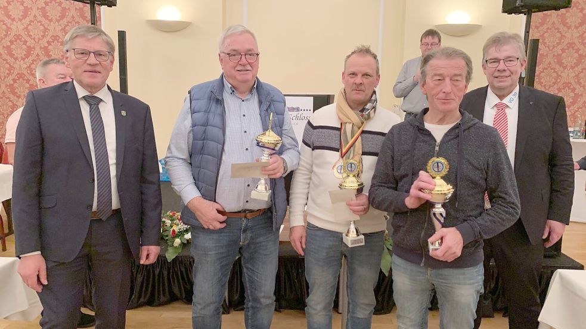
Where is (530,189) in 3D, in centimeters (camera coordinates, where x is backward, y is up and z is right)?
(-189, -12, 110)

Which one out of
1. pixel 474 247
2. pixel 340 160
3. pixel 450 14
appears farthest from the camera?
pixel 450 14

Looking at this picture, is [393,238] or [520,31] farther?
[520,31]

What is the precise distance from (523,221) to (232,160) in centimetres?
135

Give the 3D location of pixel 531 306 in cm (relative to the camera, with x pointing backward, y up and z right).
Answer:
(-198, -69, 115)

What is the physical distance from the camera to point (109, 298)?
5.63ft

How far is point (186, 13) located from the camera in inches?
205

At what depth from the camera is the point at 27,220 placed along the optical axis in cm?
152

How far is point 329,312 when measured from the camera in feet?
6.27

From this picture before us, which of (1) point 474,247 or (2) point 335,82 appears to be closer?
(1) point 474,247

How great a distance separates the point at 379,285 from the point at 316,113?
1.53 m

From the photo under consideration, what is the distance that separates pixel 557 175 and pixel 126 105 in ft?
6.49

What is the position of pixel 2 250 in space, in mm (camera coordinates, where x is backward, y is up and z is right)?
(-3988, -835, -2830)

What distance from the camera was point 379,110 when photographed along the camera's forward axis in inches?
73.9

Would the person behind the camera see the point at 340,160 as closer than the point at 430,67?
No

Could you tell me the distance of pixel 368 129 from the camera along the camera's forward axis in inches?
71.7

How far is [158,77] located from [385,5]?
10.3 ft

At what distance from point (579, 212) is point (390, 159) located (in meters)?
5.02

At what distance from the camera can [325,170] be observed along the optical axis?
6.04 ft

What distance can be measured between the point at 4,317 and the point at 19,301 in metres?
0.08

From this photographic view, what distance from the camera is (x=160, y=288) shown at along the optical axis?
2928mm

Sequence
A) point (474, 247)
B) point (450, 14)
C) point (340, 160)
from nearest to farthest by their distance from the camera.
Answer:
point (474, 247) < point (340, 160) < point (450, 14)

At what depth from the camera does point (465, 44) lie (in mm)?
5188
